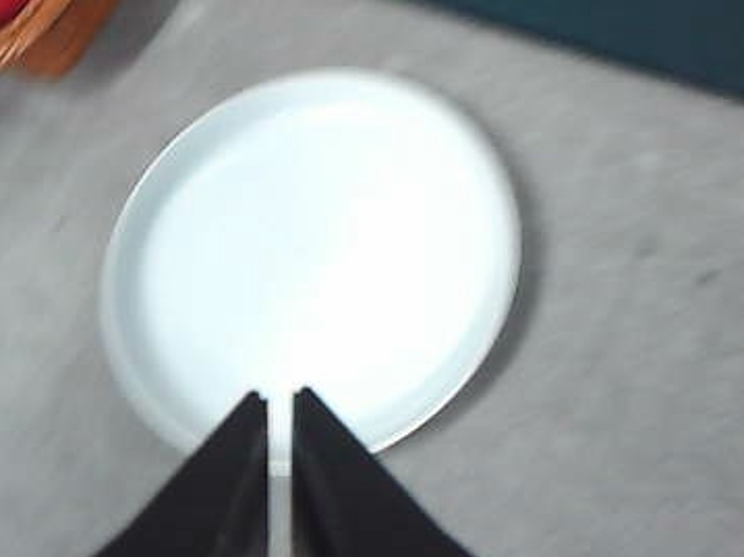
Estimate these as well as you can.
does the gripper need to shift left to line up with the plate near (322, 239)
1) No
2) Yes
1
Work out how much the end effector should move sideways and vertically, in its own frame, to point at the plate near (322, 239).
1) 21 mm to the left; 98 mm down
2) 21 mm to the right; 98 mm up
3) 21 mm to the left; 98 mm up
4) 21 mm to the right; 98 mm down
4
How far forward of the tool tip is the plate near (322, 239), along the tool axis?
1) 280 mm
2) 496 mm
1
